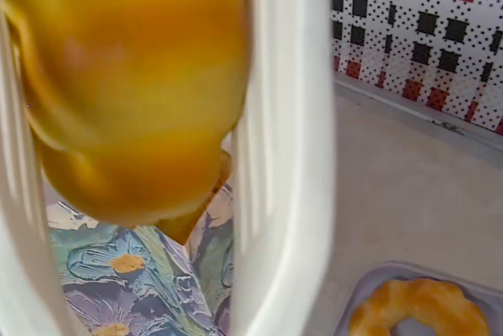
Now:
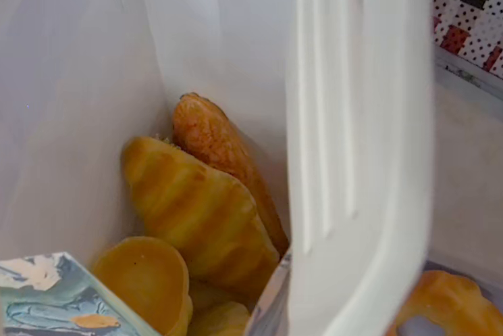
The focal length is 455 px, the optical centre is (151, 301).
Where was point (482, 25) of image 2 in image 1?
[457, 85]
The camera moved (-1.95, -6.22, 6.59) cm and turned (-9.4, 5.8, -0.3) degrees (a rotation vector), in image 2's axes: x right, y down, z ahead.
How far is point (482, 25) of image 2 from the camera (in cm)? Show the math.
Match in image 1: (457, 85)
Lens distortion: small, but non-square pixels can throw off triangulation
Estimated depth ≈ 42.1 cm
